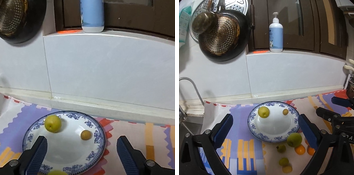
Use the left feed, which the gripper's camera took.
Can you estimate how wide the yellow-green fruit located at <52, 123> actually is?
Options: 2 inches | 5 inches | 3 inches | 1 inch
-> 2 inches
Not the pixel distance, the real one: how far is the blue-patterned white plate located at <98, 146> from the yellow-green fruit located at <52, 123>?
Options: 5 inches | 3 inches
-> 5 inches
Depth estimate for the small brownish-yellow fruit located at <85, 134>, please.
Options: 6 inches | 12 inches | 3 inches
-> 12 inches
